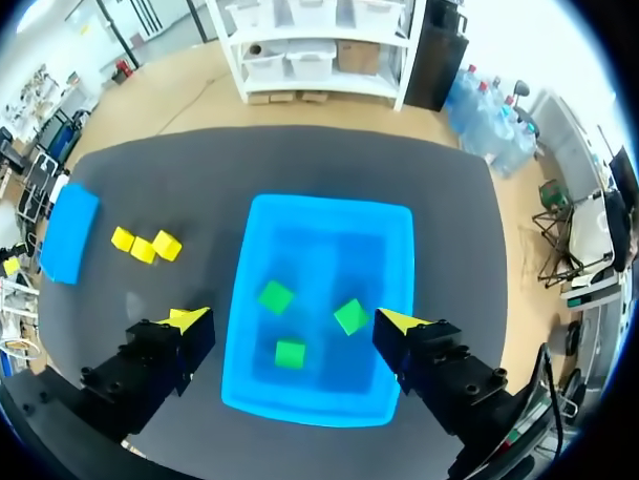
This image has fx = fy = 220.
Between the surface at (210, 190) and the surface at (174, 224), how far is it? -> Approximately 81 millimetres
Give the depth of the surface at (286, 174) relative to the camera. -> Approximately 318 millimetres
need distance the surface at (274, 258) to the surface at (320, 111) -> Approximately 1312 millimetres
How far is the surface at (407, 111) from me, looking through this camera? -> Approximately 1261 millimetres
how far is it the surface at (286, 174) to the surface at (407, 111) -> Approximately 1394 millimetres
